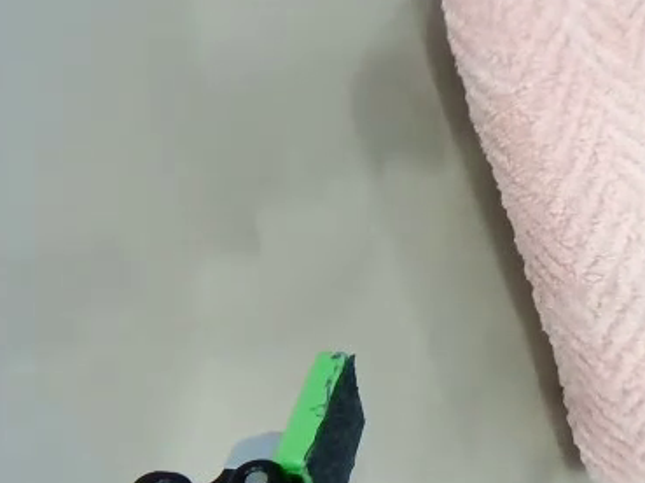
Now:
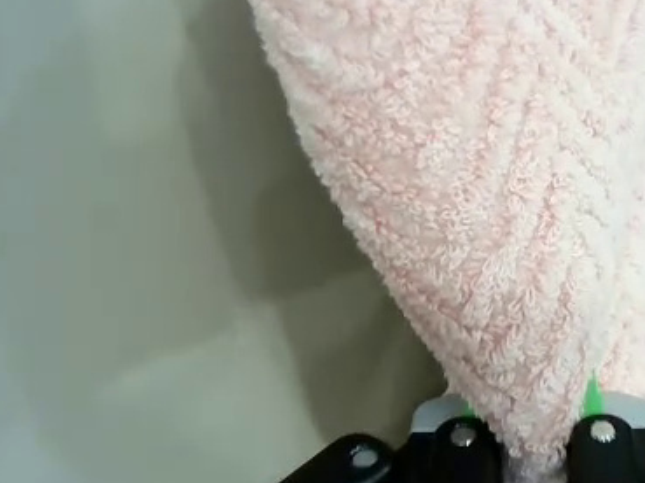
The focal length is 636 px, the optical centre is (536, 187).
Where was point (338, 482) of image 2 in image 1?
on the gripper
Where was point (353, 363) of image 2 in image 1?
out of view
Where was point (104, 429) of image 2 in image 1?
out of view
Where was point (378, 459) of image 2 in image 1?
on the gripper
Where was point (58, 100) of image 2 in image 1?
out of view
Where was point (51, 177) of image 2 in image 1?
out of view
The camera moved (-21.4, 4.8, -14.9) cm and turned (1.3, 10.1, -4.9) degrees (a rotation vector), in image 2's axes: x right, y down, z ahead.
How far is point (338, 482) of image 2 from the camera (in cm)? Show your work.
Match in image 1: it moves with the camera, so can't triangulate
Depth by eye ~ 10.0 cm
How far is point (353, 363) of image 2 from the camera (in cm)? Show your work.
Match in image 1: out of view, so can't triangulate
Depth by eye ~ 18.9 cm
